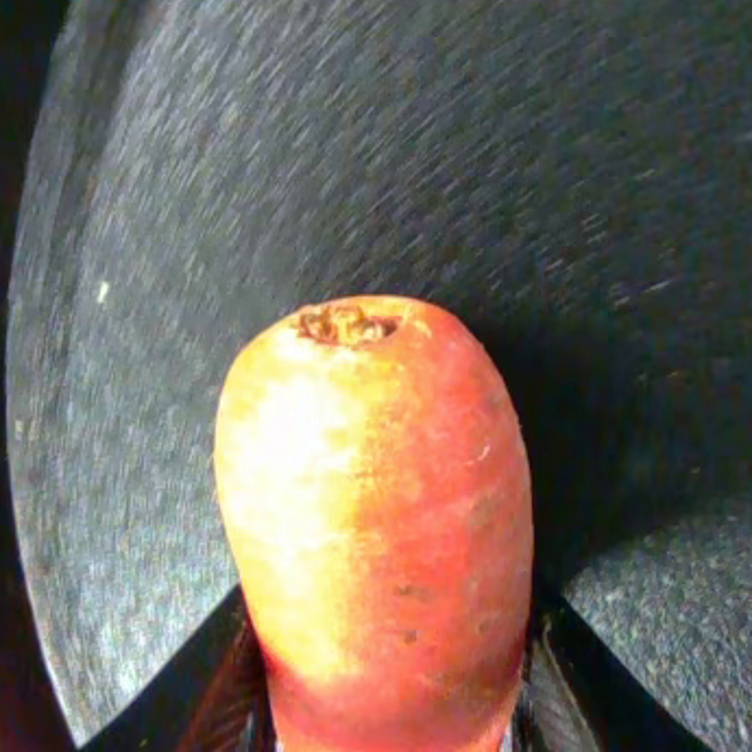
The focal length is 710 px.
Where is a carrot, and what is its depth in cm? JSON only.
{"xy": [371, 467], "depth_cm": 6.9}
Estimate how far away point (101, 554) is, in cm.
10.5
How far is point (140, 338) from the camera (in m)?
0.095
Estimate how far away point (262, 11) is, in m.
0.081
